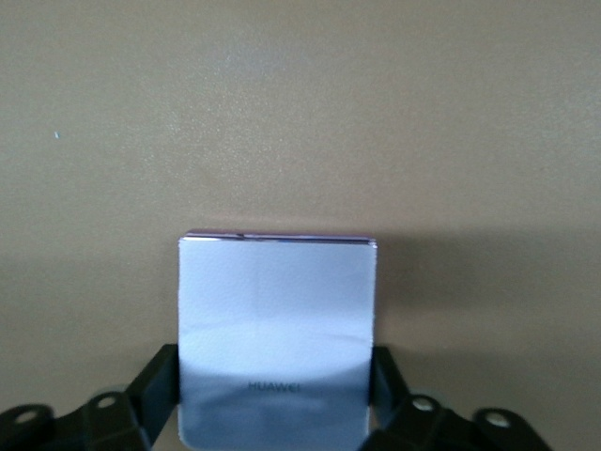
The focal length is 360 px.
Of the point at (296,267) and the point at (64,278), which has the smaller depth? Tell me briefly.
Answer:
Looks like the point at (296,267).
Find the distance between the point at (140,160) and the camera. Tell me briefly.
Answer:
Approximately 0.153 m.
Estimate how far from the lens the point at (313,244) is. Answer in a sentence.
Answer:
I'd estimate 0.134 m.
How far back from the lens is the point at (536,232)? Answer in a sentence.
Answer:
The camera is 0.145 m from the point at (536,232).
